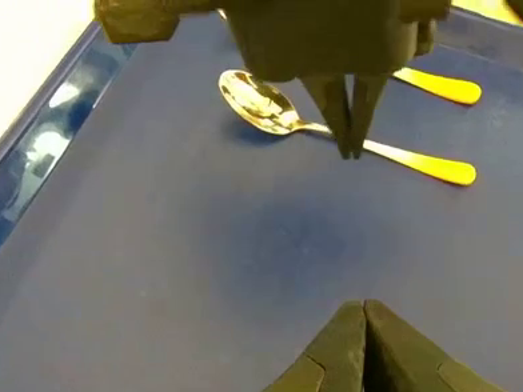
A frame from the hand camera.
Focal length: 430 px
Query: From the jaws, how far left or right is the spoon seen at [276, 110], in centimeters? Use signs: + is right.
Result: -3.8
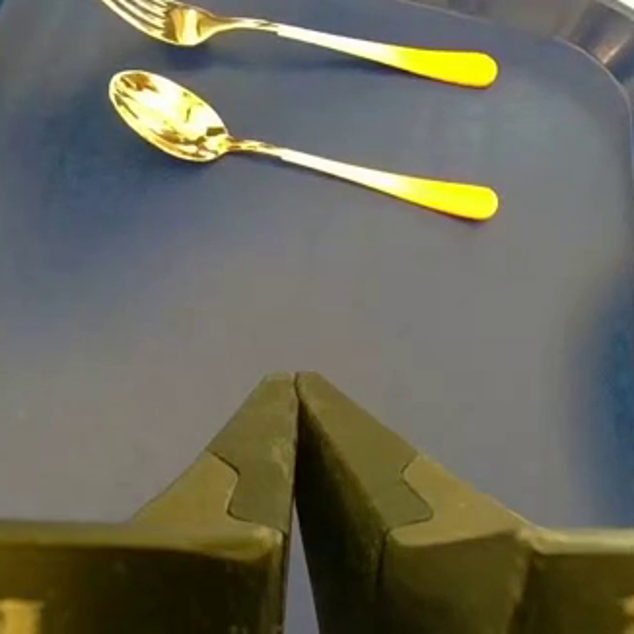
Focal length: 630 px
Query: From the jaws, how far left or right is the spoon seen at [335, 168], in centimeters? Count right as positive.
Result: 3.4
